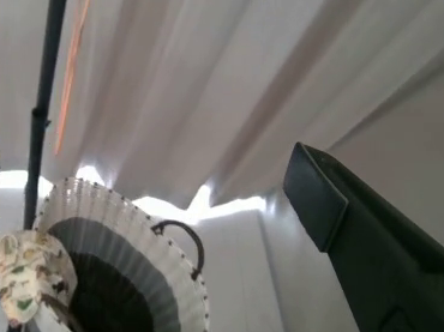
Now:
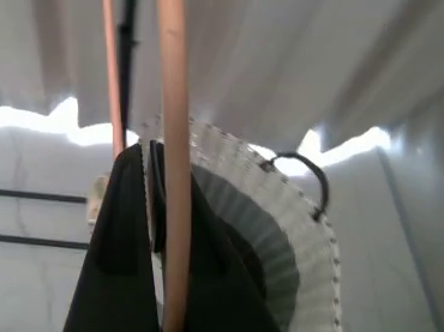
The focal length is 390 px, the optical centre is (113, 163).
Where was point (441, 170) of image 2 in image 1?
[300, 234]
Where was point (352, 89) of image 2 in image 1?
[233, 162]
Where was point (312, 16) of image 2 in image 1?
[201, 103]
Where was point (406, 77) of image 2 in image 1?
[274, 157]
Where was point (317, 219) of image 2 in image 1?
[194, 278]
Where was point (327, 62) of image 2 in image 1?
[213, 140]
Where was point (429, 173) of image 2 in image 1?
[292, 236]
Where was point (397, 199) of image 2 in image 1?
[270, 257]
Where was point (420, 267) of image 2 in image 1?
[284, 317]
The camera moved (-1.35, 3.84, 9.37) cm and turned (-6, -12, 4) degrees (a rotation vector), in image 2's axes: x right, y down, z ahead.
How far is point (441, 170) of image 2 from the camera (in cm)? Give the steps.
In image 1: (300, 234)
Lens distortion: too large to triangulate
Depth ≈ 111.3 cm
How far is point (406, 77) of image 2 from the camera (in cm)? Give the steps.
In image 1: (274, 157)
Lens distortion: too large to triangulate
Depth ≈ 102.0 cm
